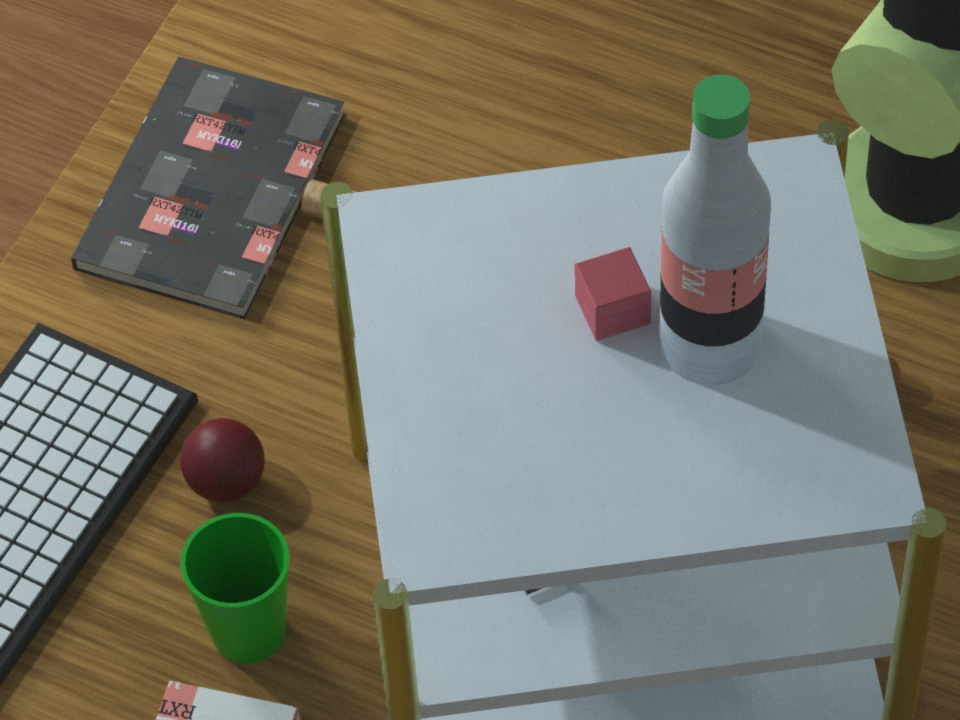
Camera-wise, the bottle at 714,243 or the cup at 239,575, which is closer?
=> The bottle.
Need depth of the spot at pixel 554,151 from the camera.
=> 2.35m.
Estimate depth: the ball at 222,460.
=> 2.15m.
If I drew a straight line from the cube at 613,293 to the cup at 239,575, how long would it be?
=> 0.38m.
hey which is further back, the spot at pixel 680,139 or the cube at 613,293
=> The spot at pixel 680,139.
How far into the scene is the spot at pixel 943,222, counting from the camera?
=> 2.26m.
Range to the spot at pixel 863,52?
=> 2.12m.
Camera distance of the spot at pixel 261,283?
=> 2.30m.
